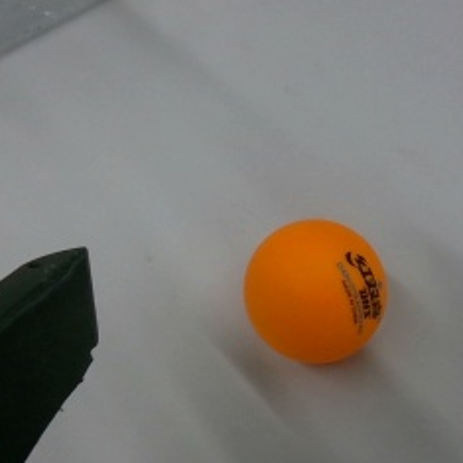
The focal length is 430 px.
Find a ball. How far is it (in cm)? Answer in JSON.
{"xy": [318, 290], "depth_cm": 10.3}
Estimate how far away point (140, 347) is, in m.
0.133
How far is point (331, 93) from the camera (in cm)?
18.5
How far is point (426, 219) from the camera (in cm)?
15.5
